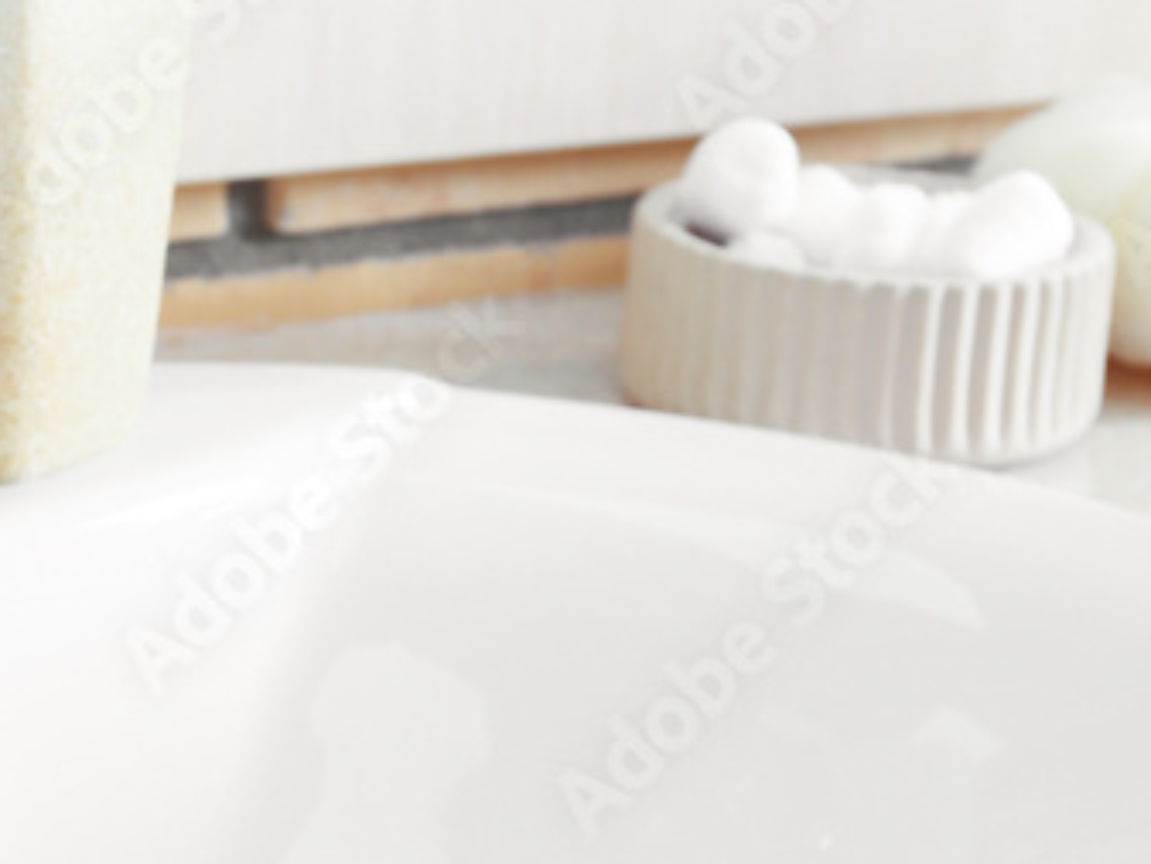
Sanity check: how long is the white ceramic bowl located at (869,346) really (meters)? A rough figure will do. 0.10
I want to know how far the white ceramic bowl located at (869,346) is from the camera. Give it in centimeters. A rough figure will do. 105
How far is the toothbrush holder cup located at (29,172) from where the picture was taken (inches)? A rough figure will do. 37
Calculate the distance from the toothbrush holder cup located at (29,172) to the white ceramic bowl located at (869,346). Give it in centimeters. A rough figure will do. 21
